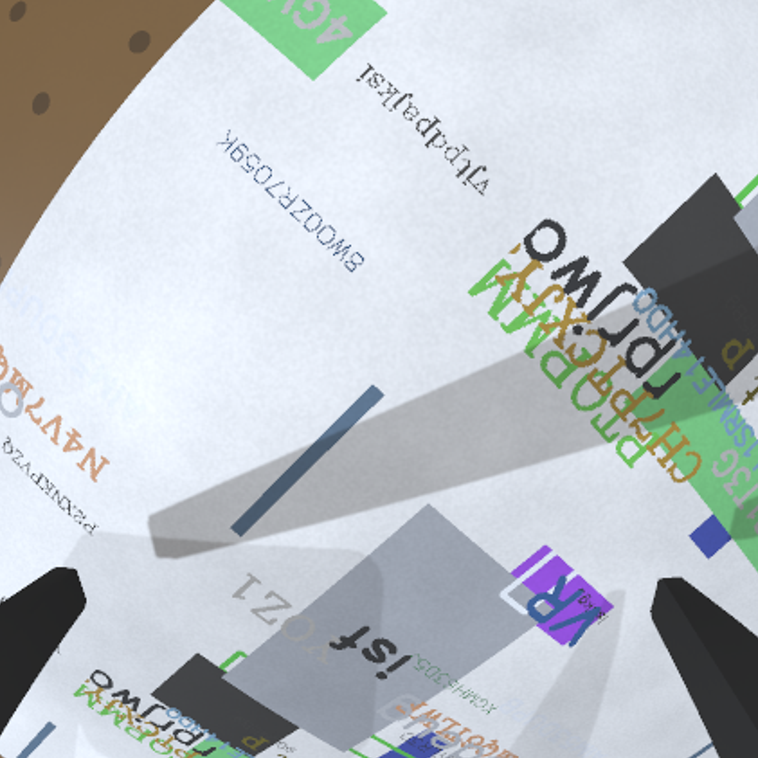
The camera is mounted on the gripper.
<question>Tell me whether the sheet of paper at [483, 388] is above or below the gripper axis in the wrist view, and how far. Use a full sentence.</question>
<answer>In the eye-in-hand camera, the up/down gap between the gripper's aim and the sheet of paper is 3.2 centimeters up.</answer>
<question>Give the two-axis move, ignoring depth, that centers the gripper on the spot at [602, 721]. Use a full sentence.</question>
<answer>To center the spot at [602, 721] on the tool axis, the gripper moves 5.0 centimeters right and 4.6 centimeters down.</answer>
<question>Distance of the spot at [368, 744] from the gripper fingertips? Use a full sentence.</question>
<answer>The spot at [368, 744] lies roughly 5.0 centimeters from the fingertips.</answer>
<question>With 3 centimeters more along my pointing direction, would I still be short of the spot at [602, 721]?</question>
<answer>No</answer>
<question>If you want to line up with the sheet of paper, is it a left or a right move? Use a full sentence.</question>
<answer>Relative to the gripper, the sheet of paper is on the right.</answer>
